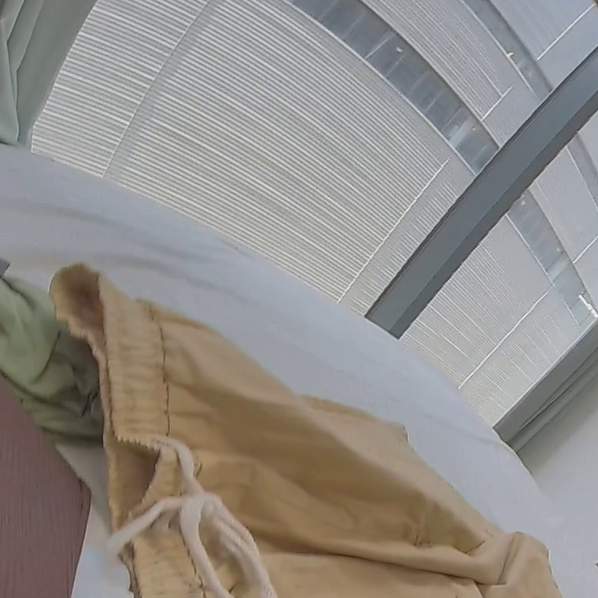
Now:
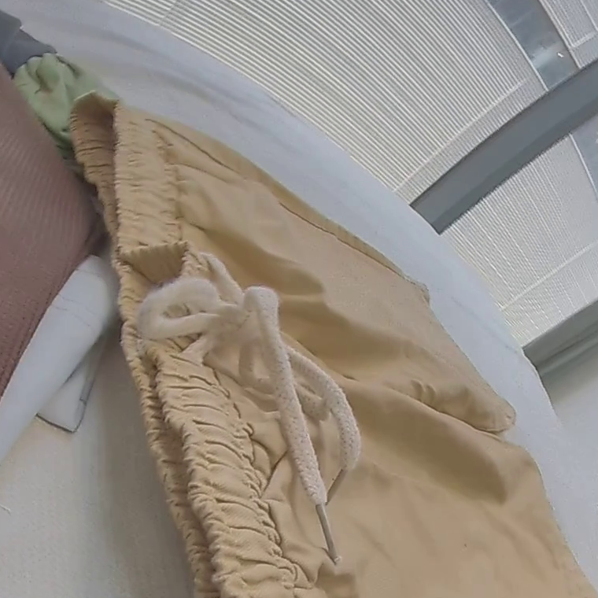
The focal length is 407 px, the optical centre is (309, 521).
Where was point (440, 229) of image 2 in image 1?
[399, 333]
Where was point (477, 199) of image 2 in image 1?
[428, 296]
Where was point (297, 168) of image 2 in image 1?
[260, 324]
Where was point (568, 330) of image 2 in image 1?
[536, 399]
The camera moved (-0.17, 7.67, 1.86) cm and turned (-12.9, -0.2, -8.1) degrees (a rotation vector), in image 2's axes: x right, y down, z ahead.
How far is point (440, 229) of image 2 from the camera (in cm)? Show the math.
In image 1: (399, 333)
Lens distortion: too large to triangulate
Depth ≈ 122.0 cm
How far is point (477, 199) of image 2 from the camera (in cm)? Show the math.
In image 1: (428, 296)
Lens distortion: too large to triangulate
Depth ≈ 112.2 cm
